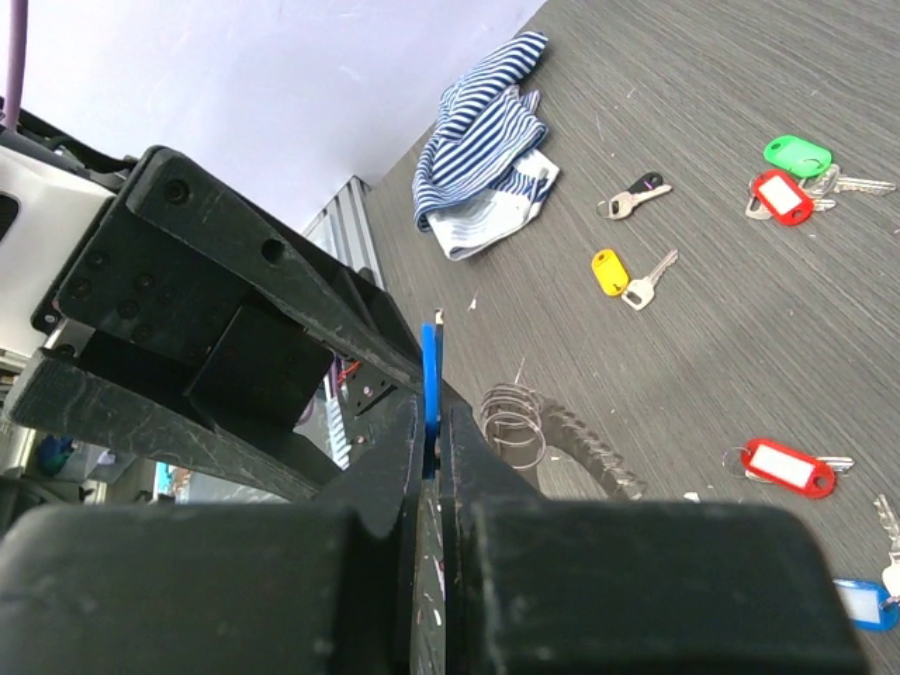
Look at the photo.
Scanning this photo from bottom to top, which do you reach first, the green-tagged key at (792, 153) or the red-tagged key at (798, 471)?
the red-tagged key
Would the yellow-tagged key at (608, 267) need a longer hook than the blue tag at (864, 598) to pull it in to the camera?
yes
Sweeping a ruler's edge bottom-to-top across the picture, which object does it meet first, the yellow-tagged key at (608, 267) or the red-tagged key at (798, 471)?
the red-tagged key
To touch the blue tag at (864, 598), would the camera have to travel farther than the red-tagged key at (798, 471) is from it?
no
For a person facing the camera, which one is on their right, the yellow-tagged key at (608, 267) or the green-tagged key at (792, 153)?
the yellow-tagged key
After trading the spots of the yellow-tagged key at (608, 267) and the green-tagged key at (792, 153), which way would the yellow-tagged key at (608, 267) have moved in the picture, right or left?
right
